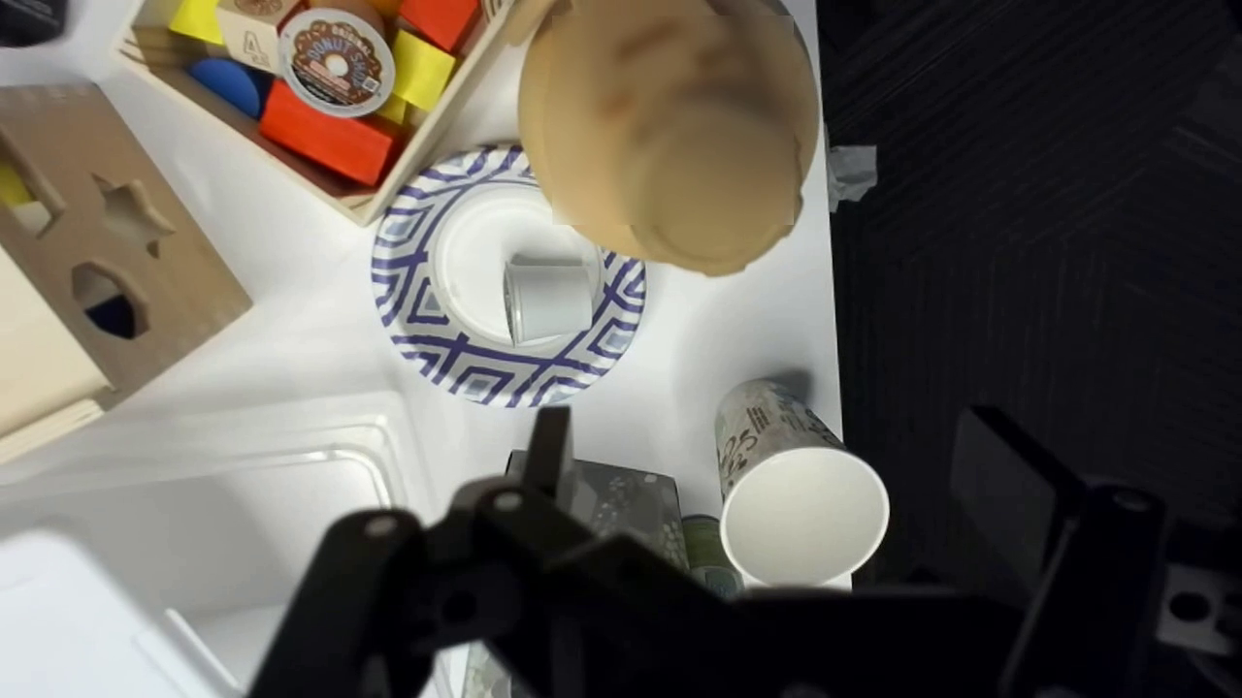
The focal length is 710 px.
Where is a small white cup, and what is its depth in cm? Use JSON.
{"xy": [554, 302], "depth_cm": 39.4}
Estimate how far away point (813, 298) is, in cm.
45.1
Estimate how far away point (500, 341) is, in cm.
44.2
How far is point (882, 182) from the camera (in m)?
1.25
